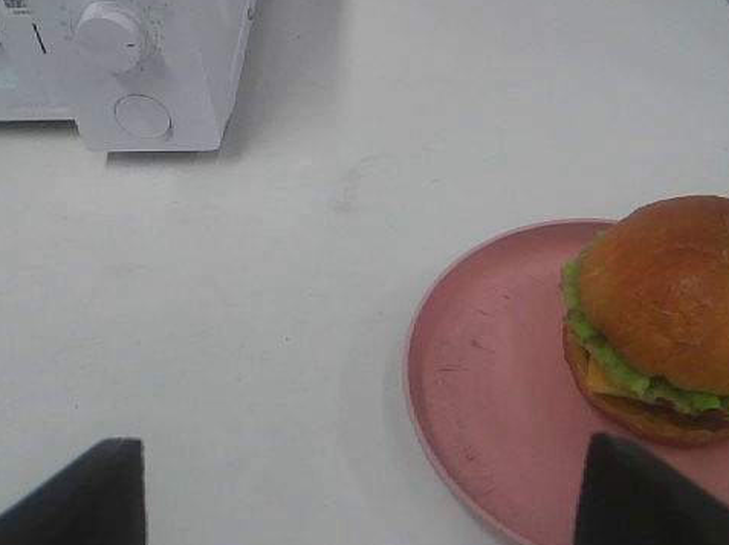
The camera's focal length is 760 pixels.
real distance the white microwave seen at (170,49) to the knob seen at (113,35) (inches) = 1.4
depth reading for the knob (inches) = 17.1
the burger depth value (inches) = 12.2
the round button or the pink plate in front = pink plate
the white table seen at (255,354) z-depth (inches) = 16.8
